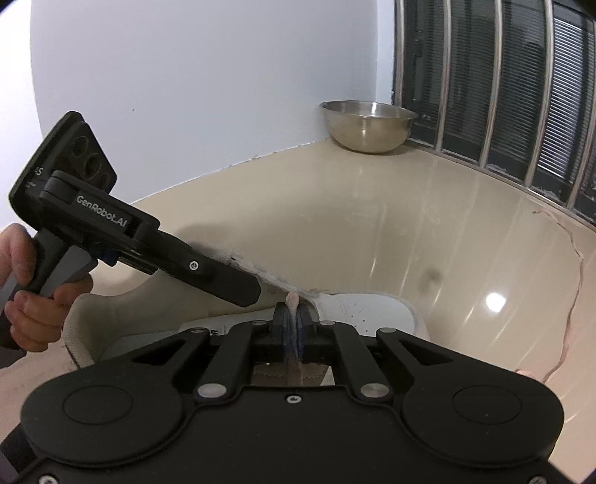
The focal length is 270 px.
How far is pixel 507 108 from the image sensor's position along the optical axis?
45.2 cm

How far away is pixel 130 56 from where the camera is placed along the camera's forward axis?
337 millimetres

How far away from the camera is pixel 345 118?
577 mm

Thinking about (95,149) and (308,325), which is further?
(95,149)

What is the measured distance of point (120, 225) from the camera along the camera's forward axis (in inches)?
5.29

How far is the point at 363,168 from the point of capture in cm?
55.2

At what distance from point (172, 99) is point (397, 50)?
62.2cm

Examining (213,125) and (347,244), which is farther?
(213,125)

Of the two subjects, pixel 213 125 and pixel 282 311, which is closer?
pixel 282 311

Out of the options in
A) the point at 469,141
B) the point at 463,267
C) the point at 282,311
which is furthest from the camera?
the point at 469,141

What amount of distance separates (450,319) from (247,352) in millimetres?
240

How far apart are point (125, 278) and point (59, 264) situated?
0.520 ft

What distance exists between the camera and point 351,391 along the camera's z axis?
58 mm

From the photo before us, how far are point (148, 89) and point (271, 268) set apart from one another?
394 millimetres

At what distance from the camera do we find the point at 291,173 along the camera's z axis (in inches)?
21.05

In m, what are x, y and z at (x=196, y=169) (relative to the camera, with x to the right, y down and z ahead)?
(-0.197, -0.162, 0.536)

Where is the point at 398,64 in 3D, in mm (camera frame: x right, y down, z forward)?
(294, -513, 616)

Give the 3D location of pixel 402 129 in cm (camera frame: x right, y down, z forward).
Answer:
(25.0, -27.2, 56.6)

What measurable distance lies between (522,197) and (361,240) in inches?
17.58

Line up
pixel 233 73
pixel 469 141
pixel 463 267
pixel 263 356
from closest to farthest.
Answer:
pixel 263 356, pixel 463 267, pixel 233 73, pixel 469 141

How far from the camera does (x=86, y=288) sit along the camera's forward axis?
0.170m

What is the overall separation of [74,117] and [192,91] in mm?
345

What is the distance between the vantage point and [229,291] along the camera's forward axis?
0.591 ft
